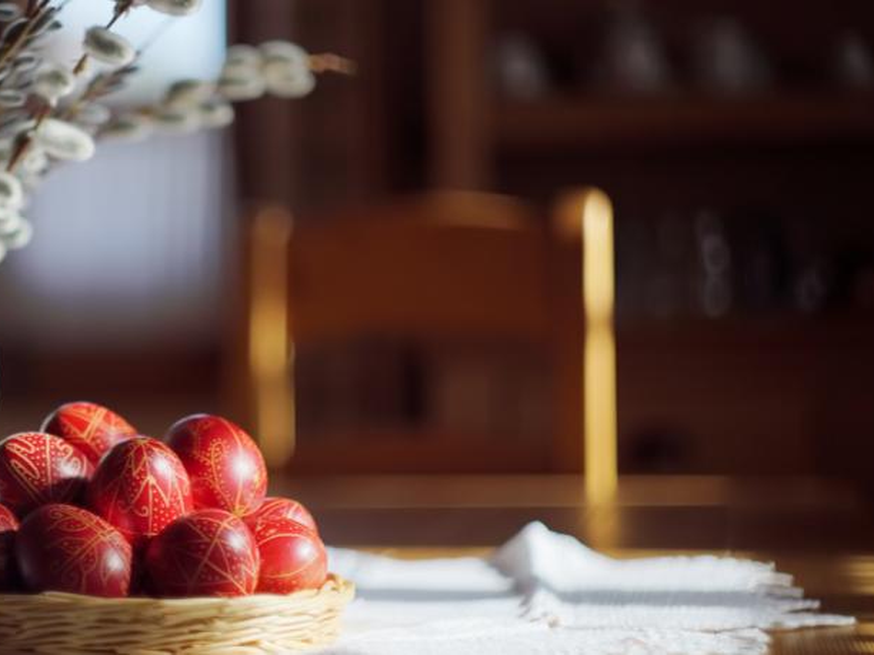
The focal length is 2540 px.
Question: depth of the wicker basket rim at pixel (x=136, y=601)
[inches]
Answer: 46.8

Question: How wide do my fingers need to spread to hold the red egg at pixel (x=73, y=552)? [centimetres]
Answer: 3.9

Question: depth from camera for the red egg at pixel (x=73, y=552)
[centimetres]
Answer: 121.0

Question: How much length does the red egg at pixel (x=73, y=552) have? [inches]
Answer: 2.3

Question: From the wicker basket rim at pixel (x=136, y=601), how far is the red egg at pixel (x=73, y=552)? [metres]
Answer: 0.042

